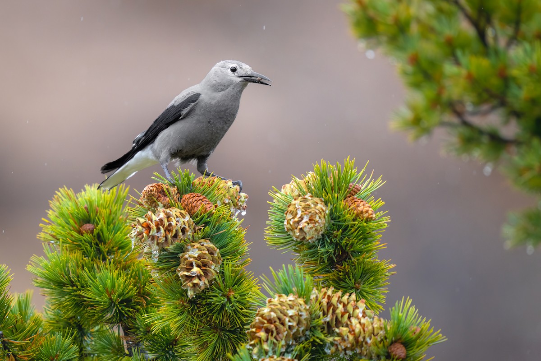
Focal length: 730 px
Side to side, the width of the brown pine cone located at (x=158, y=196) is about 34 millimetres.
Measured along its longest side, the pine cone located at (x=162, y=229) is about 82 millimetres.
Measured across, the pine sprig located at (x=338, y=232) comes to 138 millimetres.
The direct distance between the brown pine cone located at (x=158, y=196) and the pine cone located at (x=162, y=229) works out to 96 millimetres.
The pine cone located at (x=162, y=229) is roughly 48 millimetres across.
